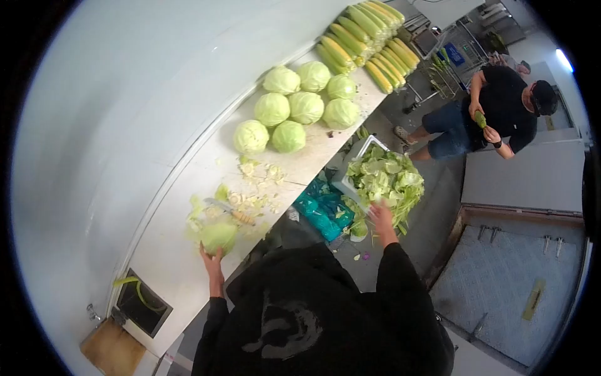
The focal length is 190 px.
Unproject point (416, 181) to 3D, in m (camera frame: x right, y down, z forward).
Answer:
(0.764, -0.084, 1.146)

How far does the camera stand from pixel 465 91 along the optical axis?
37.88 inches

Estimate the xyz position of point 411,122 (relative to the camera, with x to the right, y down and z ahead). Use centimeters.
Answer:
(110.2, -72.8, 165.0)

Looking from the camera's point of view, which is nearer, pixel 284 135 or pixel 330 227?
pixel 284 135

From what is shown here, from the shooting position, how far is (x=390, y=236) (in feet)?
1.923

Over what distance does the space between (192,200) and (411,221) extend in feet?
7.834

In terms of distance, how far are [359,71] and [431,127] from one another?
3.764 ft

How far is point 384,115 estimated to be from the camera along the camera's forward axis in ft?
5.677

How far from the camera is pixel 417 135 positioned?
65.60 inches

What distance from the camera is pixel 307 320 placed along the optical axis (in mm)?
296

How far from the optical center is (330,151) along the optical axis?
78.0 centimetres

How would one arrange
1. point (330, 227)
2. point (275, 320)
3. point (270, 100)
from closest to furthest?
point (275, 320) → point (270, 100) → point (330, 227)

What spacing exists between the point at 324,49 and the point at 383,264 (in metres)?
0.884

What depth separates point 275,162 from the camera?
0.737 m

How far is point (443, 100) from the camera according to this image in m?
1.179

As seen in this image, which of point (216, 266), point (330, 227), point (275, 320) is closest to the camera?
point (275, 320)

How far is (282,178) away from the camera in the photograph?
740mm

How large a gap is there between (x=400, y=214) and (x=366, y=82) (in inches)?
38.27

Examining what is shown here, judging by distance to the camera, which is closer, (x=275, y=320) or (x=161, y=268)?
(x=275, y=320)

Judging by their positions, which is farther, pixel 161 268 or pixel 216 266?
pixel 161 268

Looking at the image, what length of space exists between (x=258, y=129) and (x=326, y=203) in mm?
949

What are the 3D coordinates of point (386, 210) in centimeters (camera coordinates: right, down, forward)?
(29.7, 6.1, 64.7)

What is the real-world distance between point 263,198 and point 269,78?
466 millimetres
